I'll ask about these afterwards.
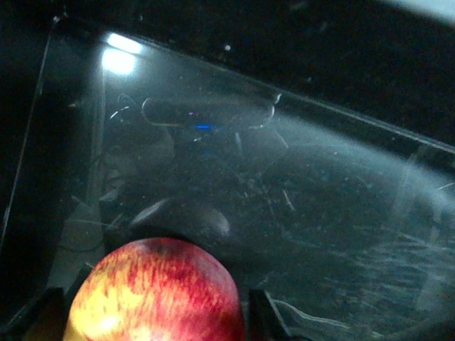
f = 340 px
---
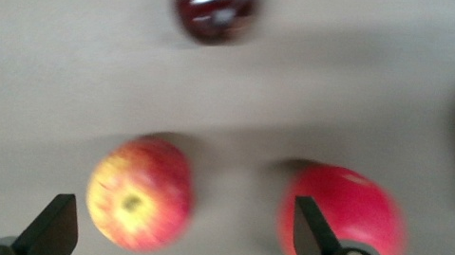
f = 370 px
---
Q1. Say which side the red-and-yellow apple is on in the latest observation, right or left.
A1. left

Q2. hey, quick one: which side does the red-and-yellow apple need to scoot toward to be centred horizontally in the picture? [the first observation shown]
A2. right

